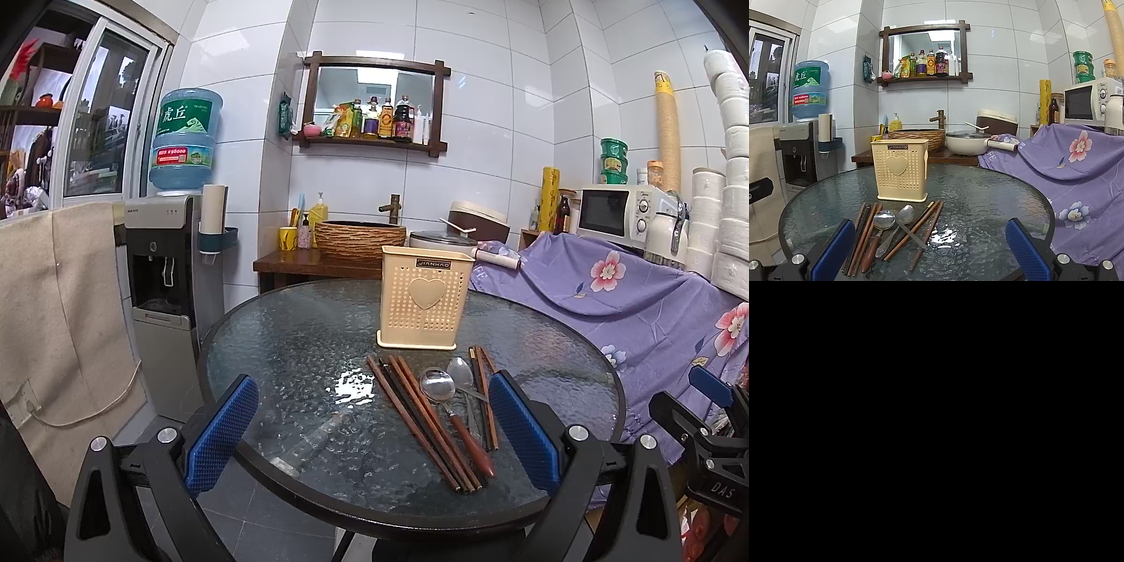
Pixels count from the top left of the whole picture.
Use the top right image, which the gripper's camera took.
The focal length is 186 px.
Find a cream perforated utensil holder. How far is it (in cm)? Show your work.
Pixel: (901, 171)
Edges: (875, 170), (926, 170)
Size in pixels = 926 − 875 = 51 px
Actual size ≈ 13.8 cm
Depth = focal length × actual size / size in pixels = 186 × 13.8 / 51 = 50.3 cm
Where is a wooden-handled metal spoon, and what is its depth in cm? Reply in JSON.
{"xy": [884, 221], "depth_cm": 35.5}
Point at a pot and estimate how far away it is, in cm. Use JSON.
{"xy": [967, 145], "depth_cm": 103.4}
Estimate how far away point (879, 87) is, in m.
1.477
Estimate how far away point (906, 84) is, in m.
1.441
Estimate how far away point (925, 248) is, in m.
0.295
